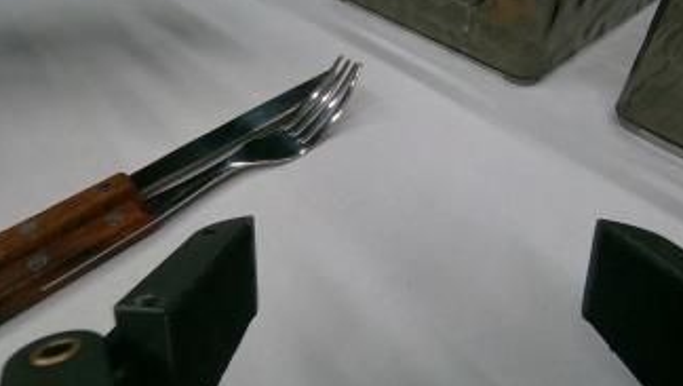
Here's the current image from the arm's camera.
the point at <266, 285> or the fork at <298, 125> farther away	fork at <298, 125>
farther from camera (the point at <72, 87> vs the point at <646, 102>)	point at <72, 87>
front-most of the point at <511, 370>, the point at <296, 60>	point at <511, 370>
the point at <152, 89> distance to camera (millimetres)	242
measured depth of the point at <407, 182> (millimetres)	177
